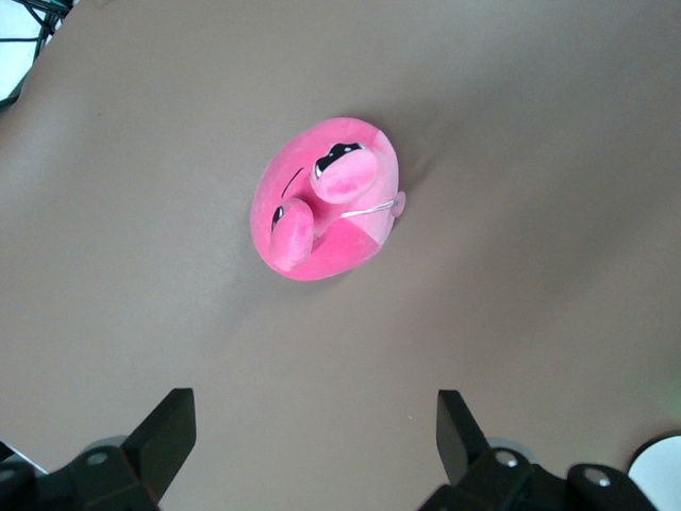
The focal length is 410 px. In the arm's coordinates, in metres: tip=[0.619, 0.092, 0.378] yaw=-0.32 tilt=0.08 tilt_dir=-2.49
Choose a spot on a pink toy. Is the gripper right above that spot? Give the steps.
Pink toy: pixel (327, 202)
Where the gripper would land: (348, 263)
Error right in the picture ≈ -0.011 m
Error up in the picture ≈ 0.081 m
Picture right, in the arm's axes = (cos(yaw), sin(yaw)) = (cos(-0.32), sin(-0.32)) = (0.949, -0.315)
Picture up, in the arm's axes = (-sin(yaw), cos(yaw)) = (0.315, 0.949)
Move = error right · picture right + error up · picture up = -0.011 · (0.949, -0.315) + 0.081 · (0.315, 0.949) = (0.015, 0.080) m
Target = tip + move = (0.619, 0.092) + (0.015, 0.080) = (0.634, 0.172) m
Distance to move = √(0.015² + 0.080²) = 0.081 m
Lined up (within 0.02 m)? 0.081 ≥ 0.02, so no
